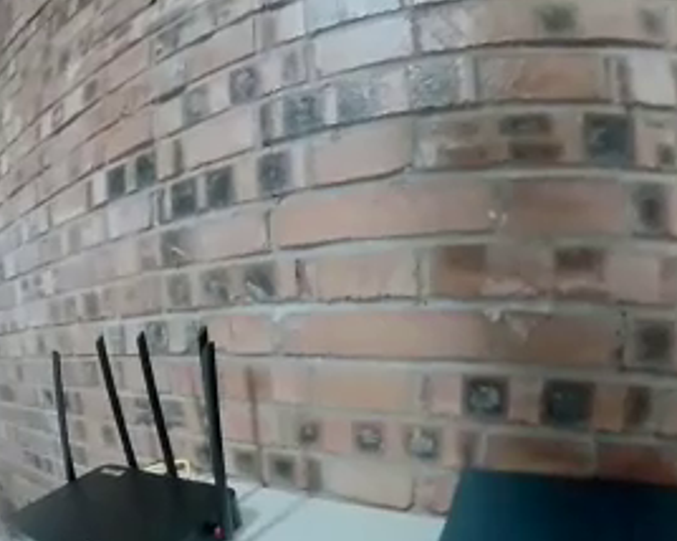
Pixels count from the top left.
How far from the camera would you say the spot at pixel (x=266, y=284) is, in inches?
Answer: 17.8 inches.
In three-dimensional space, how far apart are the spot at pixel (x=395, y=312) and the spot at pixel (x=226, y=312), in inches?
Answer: 8.6 inches.
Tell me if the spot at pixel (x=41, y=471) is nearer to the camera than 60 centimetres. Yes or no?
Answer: No.
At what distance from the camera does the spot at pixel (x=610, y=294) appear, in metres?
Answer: 0.305 metres.
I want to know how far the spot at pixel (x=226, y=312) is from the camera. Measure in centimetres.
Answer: 47.8 centimetres.
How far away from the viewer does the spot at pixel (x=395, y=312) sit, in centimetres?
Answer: 38.8 centimetres.
